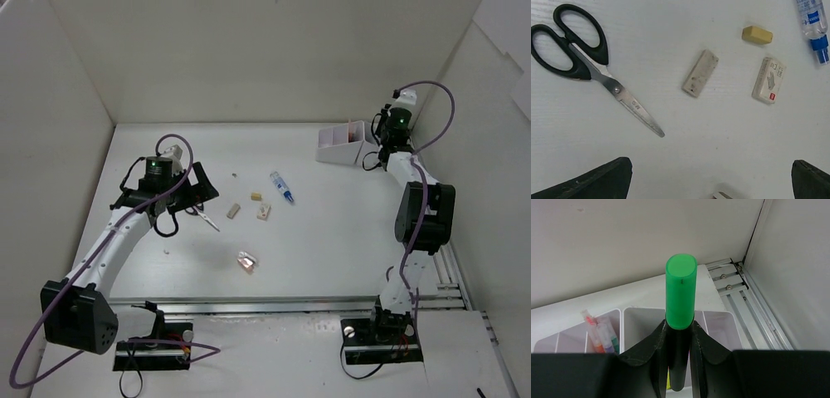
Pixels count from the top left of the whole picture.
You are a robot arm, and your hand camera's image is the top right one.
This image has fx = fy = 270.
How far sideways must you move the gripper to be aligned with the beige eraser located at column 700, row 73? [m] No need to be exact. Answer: left by 0.02
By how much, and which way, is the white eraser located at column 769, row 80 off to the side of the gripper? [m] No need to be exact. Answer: right by 0.07
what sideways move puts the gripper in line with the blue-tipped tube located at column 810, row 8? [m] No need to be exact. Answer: right by 0.12
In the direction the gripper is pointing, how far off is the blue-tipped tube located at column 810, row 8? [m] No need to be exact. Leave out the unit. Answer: 0.27
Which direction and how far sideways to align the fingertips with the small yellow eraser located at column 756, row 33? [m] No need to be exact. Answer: right by 0.05
